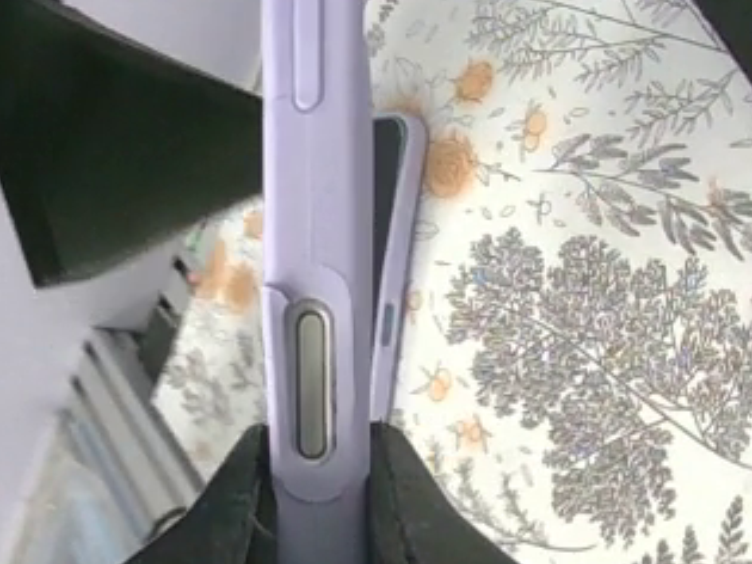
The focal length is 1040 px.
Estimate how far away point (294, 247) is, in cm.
11.7
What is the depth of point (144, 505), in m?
0.645
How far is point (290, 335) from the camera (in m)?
0.116
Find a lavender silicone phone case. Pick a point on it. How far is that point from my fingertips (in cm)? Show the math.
Where the fingertips would meet: pixel (324, 447), depth ≈ 14.9 cm
Lavender silicone phone case: pixel (316, 302), depth ≈ 11.6 cm
Forward = object depth − fingertip depth = 11.6 − 14.9 = -3.3 cm
Right of the fingertips ≈ -0.1 cm
Down from the fingertips ≈ -2.0 cm
Straight-line distance = √(forward² + right² + down²) = √((-3.3)² + (-0.1)² + (-2.0)²) = 3.9 cm
